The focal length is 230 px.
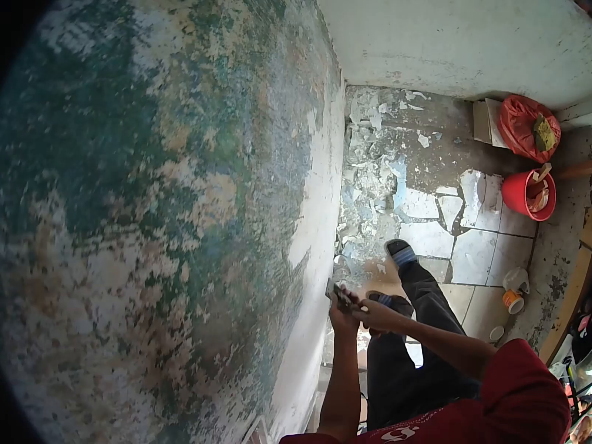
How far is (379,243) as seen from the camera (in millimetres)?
1095

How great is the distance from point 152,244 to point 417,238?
1.126 m

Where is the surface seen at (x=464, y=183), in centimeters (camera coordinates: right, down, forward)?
(84.5, -20.5, 90.9)

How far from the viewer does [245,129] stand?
0.291 m

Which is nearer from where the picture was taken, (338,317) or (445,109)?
(338,317)

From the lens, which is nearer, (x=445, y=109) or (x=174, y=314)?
(x=174, y=314)

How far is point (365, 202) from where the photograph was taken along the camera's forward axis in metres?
1.094

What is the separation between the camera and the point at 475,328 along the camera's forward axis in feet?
3.059

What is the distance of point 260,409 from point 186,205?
0.495 metres

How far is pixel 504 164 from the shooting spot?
797mm

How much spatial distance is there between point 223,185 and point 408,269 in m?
0.973

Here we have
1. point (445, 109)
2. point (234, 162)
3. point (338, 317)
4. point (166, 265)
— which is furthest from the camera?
point (445, 109)

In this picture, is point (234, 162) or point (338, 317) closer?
point (234, 162)

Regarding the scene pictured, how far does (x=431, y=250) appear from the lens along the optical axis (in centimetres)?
100.2

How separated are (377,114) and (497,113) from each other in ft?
2.005

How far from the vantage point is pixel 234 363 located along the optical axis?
31.3 centimetres

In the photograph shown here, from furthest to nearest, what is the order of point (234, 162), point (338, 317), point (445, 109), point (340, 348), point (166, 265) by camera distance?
point (445, 109) → point (338, 317) → point (340, 348) → point (234, 162) → point (166, 265)

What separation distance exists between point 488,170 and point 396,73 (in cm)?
69.0

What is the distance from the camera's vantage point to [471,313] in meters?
0.947

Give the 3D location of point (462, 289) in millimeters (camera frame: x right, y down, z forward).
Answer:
(905, 371, 958)

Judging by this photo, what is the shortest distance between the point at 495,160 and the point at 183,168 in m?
1.330

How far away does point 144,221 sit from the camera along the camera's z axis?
16.3 centimetres

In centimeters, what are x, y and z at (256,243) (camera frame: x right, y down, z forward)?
(-6.5, 3.5, 36.7)
